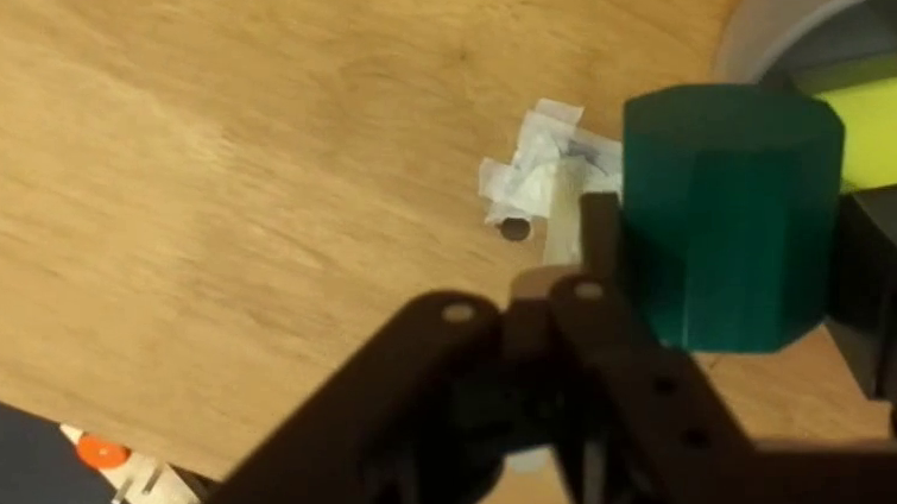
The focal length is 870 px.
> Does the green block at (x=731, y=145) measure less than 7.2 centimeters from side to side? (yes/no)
yes
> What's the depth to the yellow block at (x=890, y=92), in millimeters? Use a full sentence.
Measured from the camera, the yellow block at (x=890, y=92) is 188 millimeters away.
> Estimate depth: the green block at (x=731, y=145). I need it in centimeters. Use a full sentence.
The distance from the camera to the green block at (x=731, y=145) is 14.0 centimeters.
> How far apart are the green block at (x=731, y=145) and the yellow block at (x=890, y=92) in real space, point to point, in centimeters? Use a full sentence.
The vector from the green block at (x=731, y=145) to the yellow block at (x=890, y=92) has a length of 6.6 centimeters.
